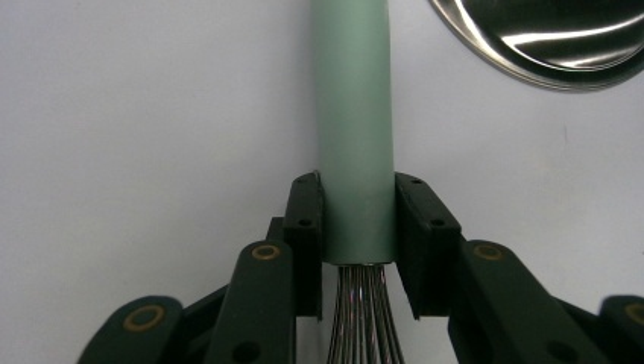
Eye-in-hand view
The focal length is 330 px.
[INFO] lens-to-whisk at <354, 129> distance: 87 millimeters
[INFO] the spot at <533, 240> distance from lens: 135 millimeters
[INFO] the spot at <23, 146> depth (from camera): 107 millimeters
